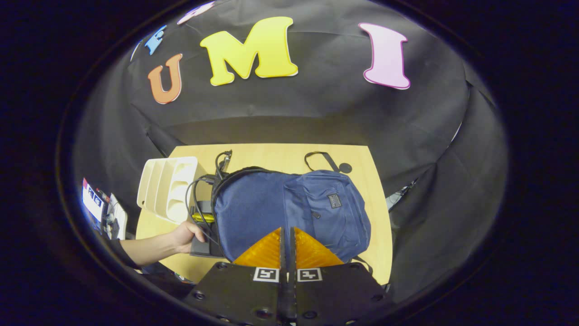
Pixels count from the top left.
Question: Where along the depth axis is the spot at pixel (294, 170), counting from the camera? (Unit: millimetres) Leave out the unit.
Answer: 619

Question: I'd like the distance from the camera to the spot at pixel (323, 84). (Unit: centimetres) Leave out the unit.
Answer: 41.9

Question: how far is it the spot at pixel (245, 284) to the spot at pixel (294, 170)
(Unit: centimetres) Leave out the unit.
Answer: 57.5

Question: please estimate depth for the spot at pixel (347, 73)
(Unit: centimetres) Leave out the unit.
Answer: 35.8

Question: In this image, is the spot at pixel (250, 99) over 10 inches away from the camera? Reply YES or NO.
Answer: YES

